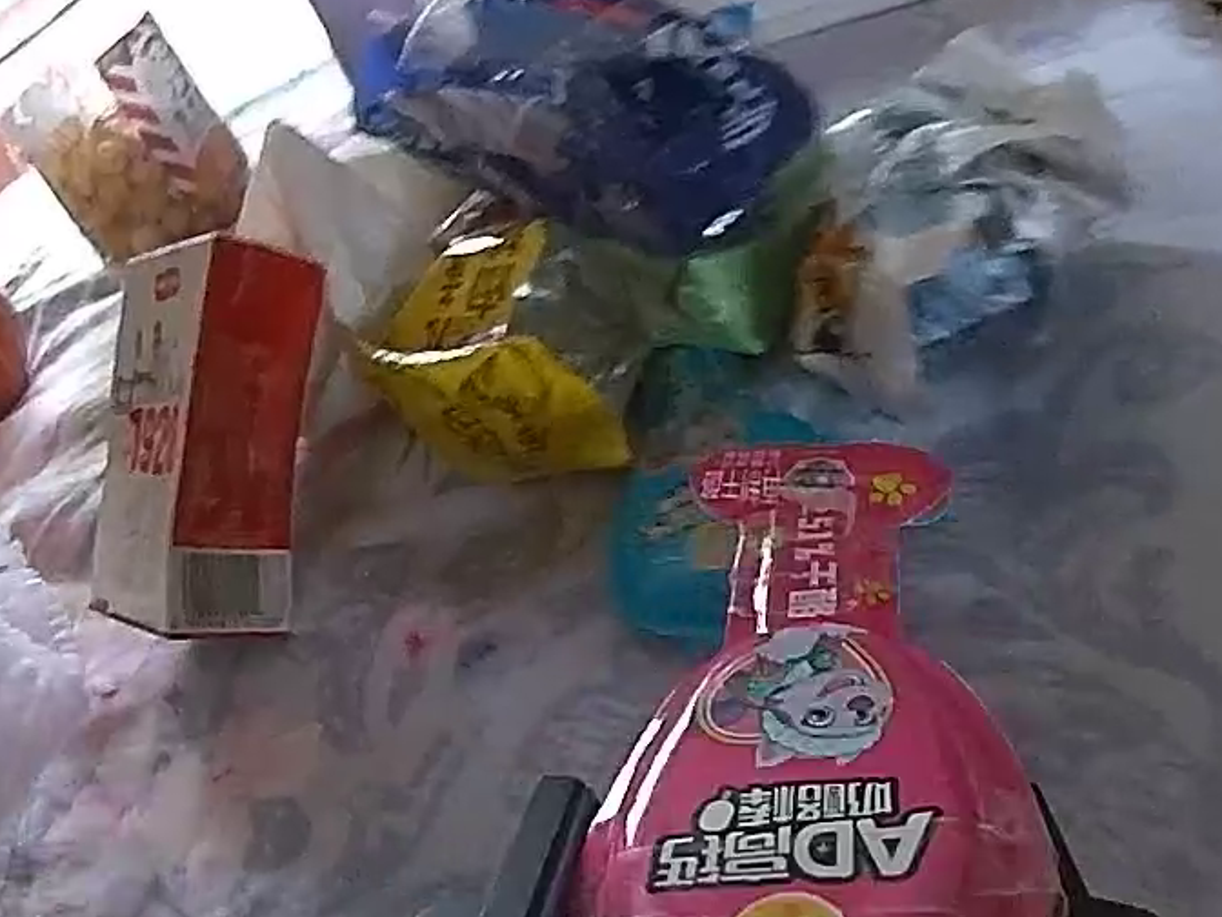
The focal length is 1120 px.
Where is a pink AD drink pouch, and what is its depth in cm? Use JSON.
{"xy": [821, 876], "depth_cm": 8.7}
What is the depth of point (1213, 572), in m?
0.148
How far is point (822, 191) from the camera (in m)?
0.184
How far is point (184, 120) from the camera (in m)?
0.422
